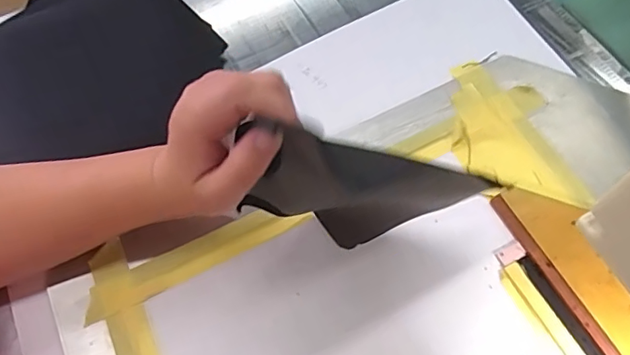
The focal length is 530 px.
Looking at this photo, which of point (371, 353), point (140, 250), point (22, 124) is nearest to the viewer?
point (371, 353)

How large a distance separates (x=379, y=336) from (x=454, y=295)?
0.057 meters

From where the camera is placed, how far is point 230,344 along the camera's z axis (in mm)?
338

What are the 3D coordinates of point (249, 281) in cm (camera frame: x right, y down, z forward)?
(-4.4, 6.9, 35.5)

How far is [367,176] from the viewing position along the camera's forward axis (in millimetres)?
304

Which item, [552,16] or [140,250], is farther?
[552,16]

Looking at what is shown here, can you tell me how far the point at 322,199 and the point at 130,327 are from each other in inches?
5.95

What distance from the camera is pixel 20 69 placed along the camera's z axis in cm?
49.8

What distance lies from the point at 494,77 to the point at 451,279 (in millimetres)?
167

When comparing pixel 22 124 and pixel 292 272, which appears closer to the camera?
pixel 292 272

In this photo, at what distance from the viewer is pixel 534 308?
340 millimetres

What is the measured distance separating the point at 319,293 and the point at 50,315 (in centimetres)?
17.8

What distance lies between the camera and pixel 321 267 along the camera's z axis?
1.178ft

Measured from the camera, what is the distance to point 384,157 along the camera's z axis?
0.933 ft

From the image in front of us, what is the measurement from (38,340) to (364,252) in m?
0.220

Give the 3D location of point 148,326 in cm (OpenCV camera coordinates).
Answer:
(-10.9, 9.7, 34.6)

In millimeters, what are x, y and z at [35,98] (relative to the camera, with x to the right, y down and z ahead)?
(-286, -81, 535)

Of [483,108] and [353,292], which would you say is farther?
[483,108]

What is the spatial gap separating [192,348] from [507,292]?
206mm

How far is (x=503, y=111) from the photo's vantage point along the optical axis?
40.2cm

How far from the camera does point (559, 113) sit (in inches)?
15.73

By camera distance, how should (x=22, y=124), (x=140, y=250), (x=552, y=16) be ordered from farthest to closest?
(x=22, y=124) > (x=552, y=16) > (x=140, y=250)

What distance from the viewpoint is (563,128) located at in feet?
1.296
